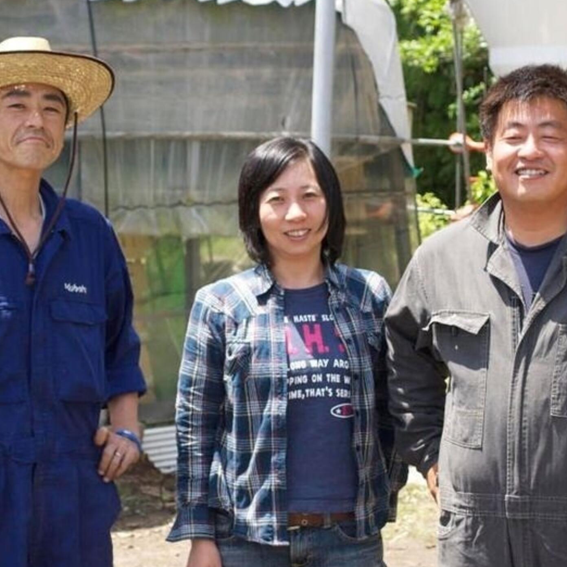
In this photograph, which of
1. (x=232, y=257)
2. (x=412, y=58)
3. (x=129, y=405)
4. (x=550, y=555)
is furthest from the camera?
(x=412, y=58)

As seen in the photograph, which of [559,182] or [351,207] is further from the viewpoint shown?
[351,207]

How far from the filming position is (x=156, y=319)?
895cm

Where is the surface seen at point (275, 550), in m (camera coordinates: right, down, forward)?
(-0.02, 0.58, 3.54)

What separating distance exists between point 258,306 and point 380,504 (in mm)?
520

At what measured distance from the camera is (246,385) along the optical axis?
3562 mm

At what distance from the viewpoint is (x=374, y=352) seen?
3.65m

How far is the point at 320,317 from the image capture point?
11.9ft

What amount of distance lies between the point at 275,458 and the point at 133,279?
213 inches

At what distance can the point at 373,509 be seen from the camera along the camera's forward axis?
3595 millimetres

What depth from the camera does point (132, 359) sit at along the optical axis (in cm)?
397

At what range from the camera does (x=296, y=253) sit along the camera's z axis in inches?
143

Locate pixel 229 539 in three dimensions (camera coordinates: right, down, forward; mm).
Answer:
(-120, 566, 3581)

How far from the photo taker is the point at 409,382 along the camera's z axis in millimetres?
3588

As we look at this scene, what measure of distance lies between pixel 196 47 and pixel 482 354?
581cm

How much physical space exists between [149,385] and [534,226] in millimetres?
5634

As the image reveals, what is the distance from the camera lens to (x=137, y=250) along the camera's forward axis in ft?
29.2

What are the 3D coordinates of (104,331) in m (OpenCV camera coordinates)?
(-0.42, 0.11, 3.83)

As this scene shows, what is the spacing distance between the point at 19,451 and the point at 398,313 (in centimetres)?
89

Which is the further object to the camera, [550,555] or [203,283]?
[203,283]

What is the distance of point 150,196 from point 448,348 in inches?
219

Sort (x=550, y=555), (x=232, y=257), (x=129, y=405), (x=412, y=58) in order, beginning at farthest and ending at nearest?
(x=412, y=58), (x=232, y=257), (x=129, y=405), (x=550, y=555)

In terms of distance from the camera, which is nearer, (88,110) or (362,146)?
(88,110)
